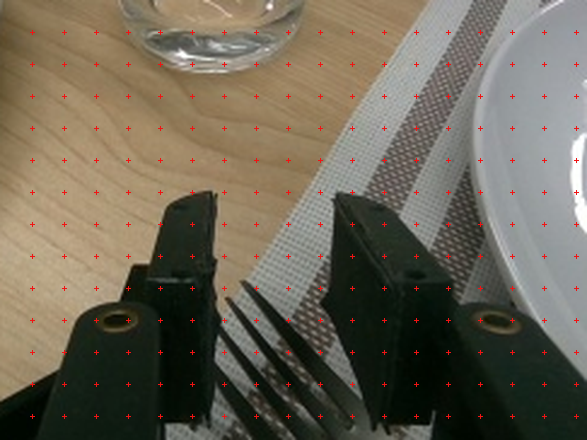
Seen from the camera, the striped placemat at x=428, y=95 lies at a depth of 17.6 cm.
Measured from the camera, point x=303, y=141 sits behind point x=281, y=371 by 3.8 cm.
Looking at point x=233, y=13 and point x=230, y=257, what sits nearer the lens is point x=230, y=257.
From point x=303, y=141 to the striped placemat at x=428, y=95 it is 4.7 cm.
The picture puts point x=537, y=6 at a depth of 20.9 cm.
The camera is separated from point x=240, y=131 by 15.9 cm.
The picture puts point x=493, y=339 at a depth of 6.9 cm.
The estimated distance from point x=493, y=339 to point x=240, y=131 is 10.7 cm.
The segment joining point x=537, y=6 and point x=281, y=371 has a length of 17.3 cm.
